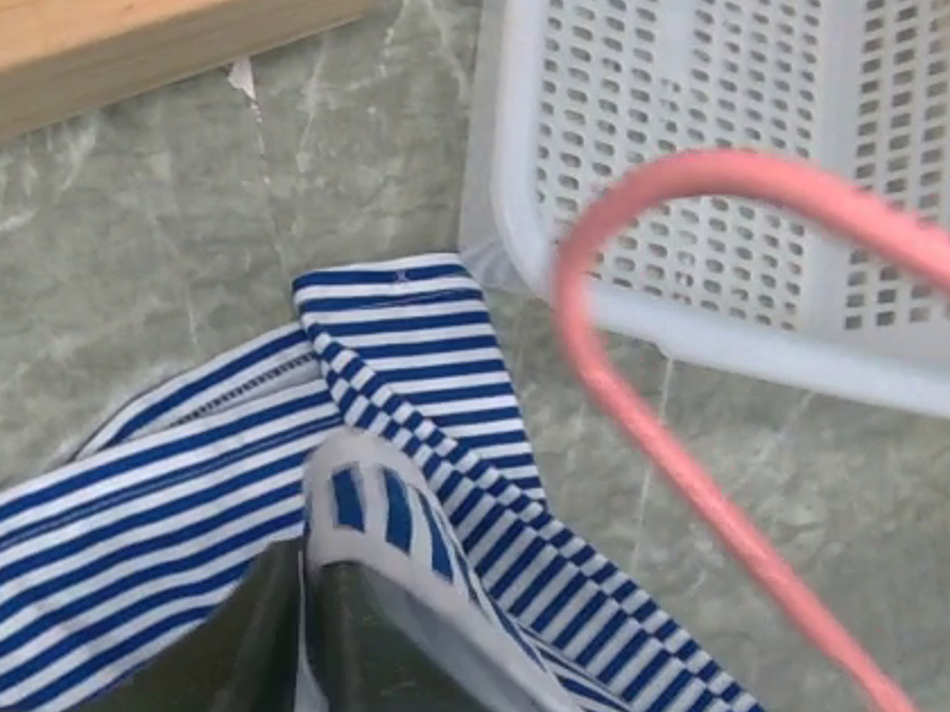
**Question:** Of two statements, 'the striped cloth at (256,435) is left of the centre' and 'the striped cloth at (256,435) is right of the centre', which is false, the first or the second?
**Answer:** The second.

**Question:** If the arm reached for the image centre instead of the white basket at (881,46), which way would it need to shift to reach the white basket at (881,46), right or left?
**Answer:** Right.

